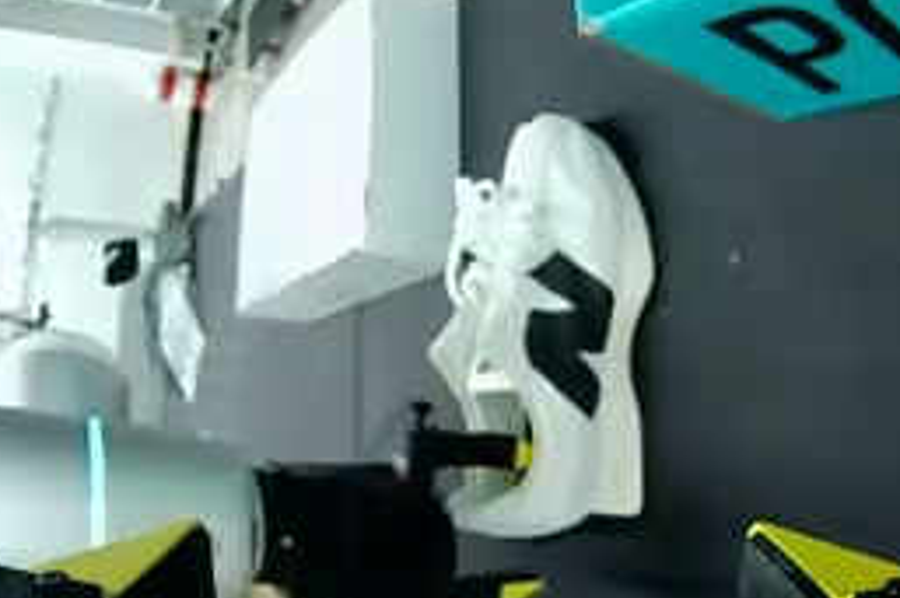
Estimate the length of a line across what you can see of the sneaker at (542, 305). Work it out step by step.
Real span ~ 27.9 cm
Endpoints: (532, 538), (551, 118)
Span in pixels = sqrt((551 - 532)**2 + (538 - 118)**2) = 420 px
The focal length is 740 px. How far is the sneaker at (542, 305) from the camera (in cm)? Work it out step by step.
Distance = focal length * real span / span in pixels = 740 * 27.9 / 420 = 49.2 cm
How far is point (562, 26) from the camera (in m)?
0.585
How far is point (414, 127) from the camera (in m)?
0.670
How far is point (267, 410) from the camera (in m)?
1.091
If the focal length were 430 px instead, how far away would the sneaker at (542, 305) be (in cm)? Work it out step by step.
Distance = focal length * real span / span in pixels = 430 * 27.9 / 420 = 28.6 cm
